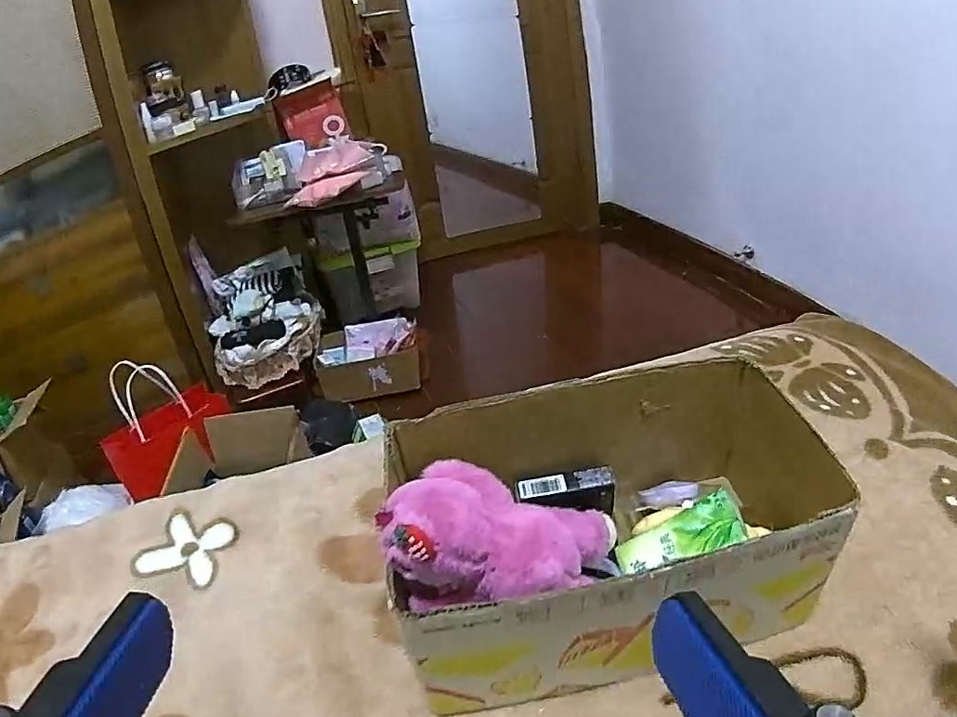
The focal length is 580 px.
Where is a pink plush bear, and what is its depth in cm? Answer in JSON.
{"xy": [485, 538], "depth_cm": 24.3}
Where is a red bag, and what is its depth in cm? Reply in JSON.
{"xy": [151, 440], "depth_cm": 86.1}
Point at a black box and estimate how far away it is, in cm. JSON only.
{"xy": [564, 484], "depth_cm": 35.6}
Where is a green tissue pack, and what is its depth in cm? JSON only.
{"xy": [685, 538], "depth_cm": 27.4}
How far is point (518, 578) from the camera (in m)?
0.238
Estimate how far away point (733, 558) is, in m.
0.225
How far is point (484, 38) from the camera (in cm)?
163.9
